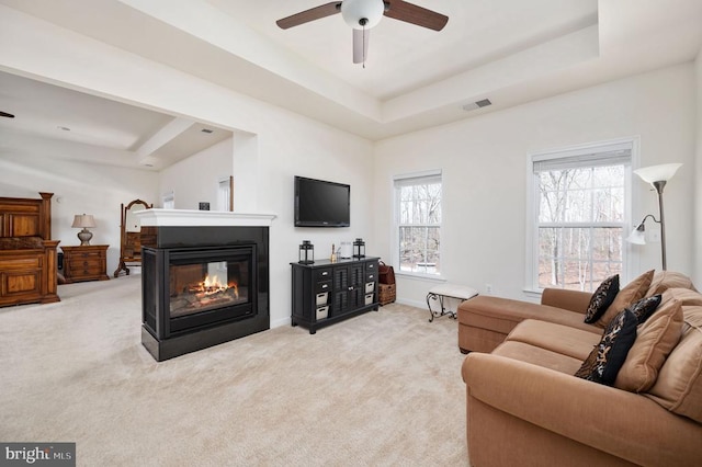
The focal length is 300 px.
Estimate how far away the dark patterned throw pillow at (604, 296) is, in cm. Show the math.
Edge pixels: (618, 274), (584, 322)
Real size ≈ 46.4 cm
Apparent size = √((618 − 584)² + (322 − 274)²) = 59 px
Depth = focal length × real size ÷ apparent size = 300 × 46.4 ÷ 59 = 235.9 cm
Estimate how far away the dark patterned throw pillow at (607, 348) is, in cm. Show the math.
Edge pixels: (633, 312), (587, 380)
Real size ≈ 36.4 cm
Apparent size = √((633 − 587)² + (380 − 312)²) = 82 px
Depth = focal length × real size ÷ apparent size = 300 × 36.4 ÷ 82 = 133.2 cm
